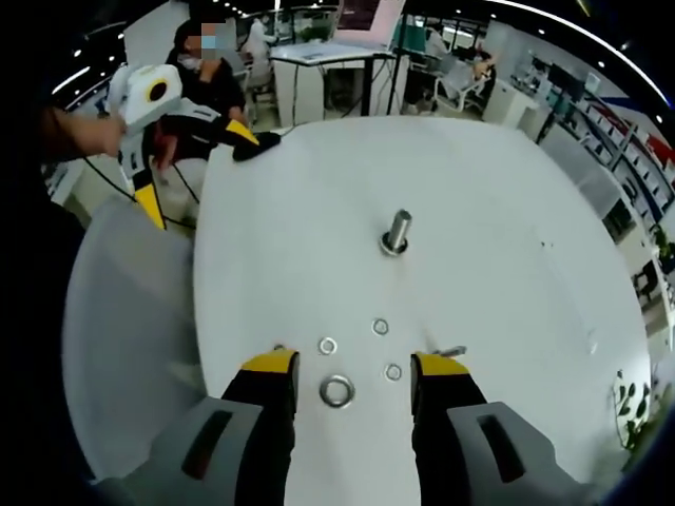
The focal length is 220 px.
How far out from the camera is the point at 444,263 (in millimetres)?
280

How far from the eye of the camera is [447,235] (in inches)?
11.98

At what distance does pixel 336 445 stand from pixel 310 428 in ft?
0.107

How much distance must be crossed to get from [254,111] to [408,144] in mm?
2500

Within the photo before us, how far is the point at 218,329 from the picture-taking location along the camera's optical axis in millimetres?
223

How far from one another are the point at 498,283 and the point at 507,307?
0.126 ft

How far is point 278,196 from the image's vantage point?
332 millimetres

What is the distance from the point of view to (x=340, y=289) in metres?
0.257

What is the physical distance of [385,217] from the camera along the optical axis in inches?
12.43

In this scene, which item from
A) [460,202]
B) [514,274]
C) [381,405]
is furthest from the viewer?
[460,202]

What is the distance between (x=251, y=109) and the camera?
2017 millimetres

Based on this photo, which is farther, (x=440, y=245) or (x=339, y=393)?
(x=440, y=245)

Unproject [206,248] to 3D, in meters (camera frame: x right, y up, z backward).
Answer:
(-0.202, 0.015, -0.279)

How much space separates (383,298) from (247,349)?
165mm

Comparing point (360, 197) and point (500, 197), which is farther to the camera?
point (500, 197)

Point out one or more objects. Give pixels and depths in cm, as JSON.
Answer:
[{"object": "large washer", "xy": [335, 392], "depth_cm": 19.7}]

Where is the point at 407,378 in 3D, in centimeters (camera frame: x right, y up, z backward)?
(6.5, -12.7, -20.5)

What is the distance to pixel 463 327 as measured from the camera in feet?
0.769
